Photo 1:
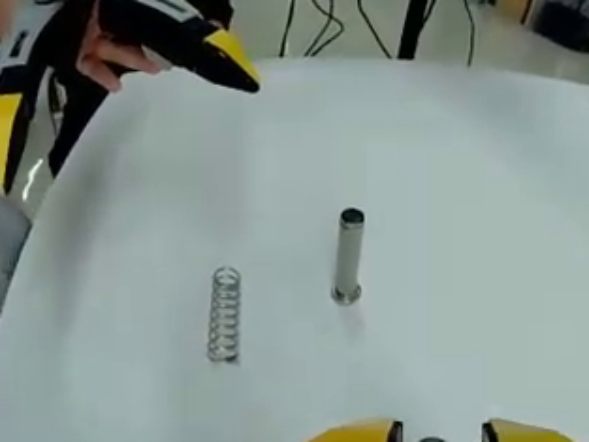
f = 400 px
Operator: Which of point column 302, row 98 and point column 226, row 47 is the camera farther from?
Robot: Point column 302, row 98
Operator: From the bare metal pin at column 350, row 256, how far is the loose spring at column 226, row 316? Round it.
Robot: Roughly 3 in
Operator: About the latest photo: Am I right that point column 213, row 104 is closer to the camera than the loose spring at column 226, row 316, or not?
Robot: No
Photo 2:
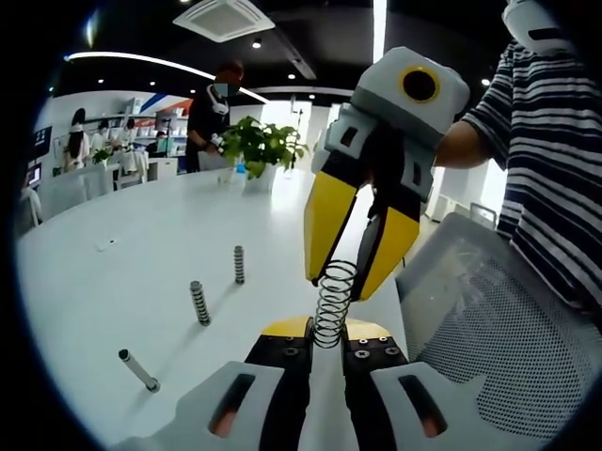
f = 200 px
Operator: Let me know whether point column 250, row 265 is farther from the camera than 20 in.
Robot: No
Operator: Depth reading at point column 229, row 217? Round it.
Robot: Roughly 20 in
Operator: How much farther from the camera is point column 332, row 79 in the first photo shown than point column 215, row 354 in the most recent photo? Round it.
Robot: 14 in
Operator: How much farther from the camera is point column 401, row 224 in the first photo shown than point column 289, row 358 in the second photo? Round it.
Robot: 9 in
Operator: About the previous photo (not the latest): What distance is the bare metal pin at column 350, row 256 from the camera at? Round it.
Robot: Roughly 8 in
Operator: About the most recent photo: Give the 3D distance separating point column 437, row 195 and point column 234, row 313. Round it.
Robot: Roughly 180 in
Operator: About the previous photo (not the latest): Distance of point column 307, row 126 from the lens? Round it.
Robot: Roughly 16 in
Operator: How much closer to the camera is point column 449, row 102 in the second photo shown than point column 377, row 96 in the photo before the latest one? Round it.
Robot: 15 in
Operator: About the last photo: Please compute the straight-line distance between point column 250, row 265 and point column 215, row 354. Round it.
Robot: Roughly 7 in
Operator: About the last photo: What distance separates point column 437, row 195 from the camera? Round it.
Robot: Roughly 148 in
